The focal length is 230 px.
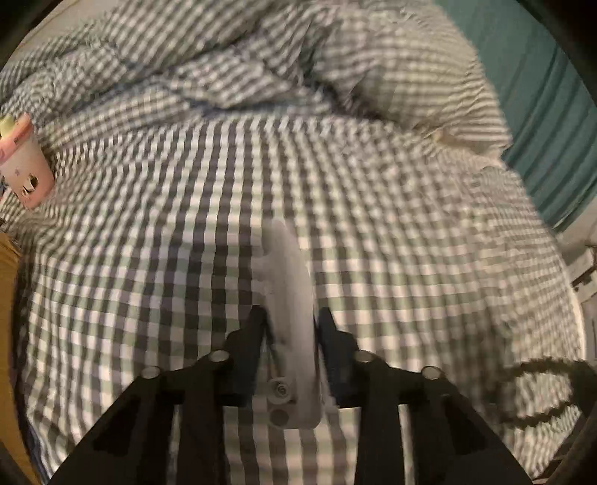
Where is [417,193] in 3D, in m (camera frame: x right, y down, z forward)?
(0.148, -0.072, 0.232)

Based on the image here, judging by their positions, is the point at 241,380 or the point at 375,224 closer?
the point at 241,380

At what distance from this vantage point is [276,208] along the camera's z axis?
0.200 meters

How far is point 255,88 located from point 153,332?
0.297 metres

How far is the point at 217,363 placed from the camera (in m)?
0.073

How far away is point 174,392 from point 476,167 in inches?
19.15

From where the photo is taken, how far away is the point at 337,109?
29.5cm

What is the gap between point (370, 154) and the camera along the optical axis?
26.3 centimetres

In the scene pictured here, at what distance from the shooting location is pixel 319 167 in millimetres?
235

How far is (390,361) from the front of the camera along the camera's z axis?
0.140 m

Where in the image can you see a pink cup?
(28, 164)

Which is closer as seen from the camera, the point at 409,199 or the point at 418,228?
the point at 418,228

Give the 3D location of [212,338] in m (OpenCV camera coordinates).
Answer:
(-0.051, 0.054, 0.137)

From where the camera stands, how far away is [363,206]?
213 millimetres

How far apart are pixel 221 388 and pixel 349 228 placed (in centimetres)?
16.4

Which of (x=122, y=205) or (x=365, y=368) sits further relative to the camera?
(x=122, y=205)

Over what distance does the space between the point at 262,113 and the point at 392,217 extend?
0.228 meters

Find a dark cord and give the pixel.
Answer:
(537, 391)

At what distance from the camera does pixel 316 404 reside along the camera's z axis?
8.5 centimetres
